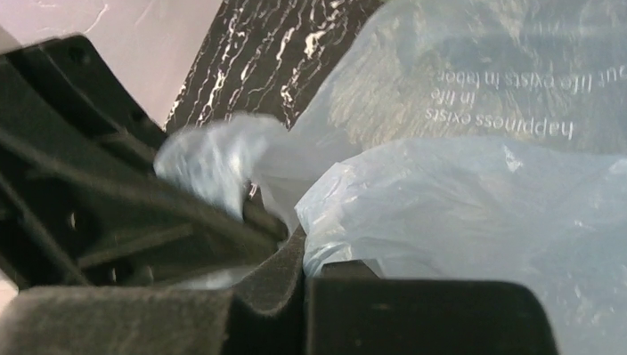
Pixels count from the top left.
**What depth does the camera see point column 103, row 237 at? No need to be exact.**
16 cm.

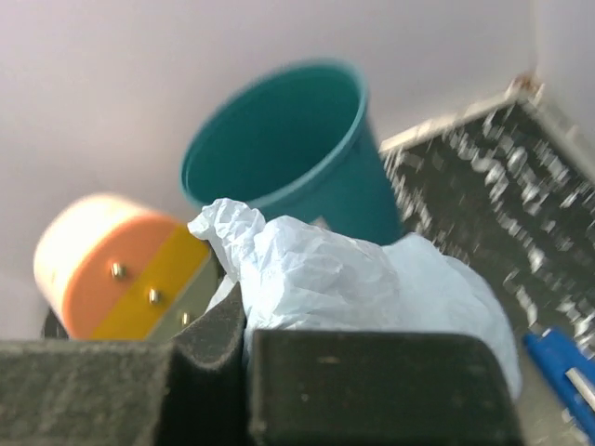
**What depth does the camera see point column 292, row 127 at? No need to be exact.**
59 cm.

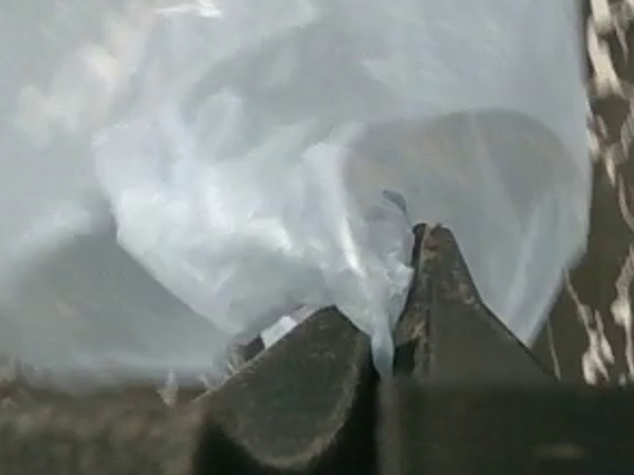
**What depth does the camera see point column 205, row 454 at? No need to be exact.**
4 cm.

